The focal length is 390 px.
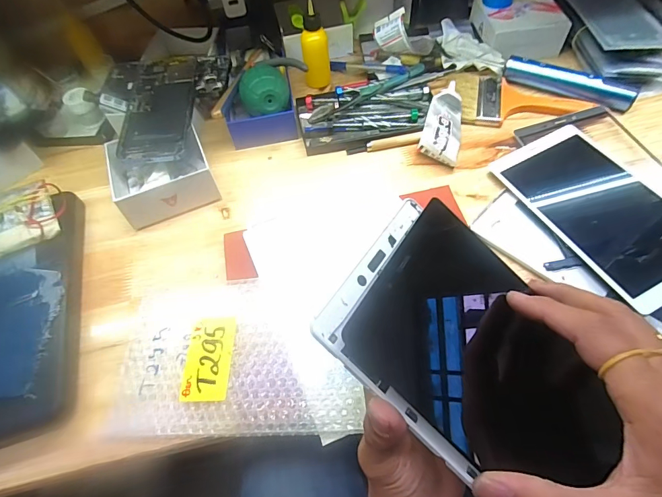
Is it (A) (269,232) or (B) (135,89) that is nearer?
(A) (269,232)

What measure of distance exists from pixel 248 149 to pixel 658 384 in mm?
442

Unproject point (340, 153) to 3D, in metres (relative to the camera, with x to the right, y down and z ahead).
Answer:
(0.011, -0.116, 0.469)

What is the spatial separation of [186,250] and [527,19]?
0.521 metres

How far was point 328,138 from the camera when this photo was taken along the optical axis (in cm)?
46.8

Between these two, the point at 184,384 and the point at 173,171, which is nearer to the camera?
the point at 184,384

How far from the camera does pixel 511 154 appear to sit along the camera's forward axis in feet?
1.463

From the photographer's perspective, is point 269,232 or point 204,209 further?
point 204,209

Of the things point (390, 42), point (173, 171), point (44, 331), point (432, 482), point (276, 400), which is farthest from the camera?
point (390, 42)

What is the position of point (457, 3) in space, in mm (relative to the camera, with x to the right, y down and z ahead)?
(185, -356, 563)

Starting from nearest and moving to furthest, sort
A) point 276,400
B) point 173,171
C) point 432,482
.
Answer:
point 432,482 → point 276,400 → point 173,171

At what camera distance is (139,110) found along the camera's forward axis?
1.479 feet

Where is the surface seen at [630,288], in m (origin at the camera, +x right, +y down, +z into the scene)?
(0.265, 0.035, 0.342)

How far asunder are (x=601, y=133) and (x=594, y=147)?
3.4 centimetres

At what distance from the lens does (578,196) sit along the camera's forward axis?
0.398m

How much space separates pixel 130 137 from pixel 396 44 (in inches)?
14.09

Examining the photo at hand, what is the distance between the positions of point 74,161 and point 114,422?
0.354 metres

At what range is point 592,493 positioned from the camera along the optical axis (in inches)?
6.60

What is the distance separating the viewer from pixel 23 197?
1.371 feet

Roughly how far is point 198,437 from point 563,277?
35.0 cm

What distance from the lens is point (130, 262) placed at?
0.405 meters

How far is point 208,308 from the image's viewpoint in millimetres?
358

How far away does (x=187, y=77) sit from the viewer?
46.9 cm
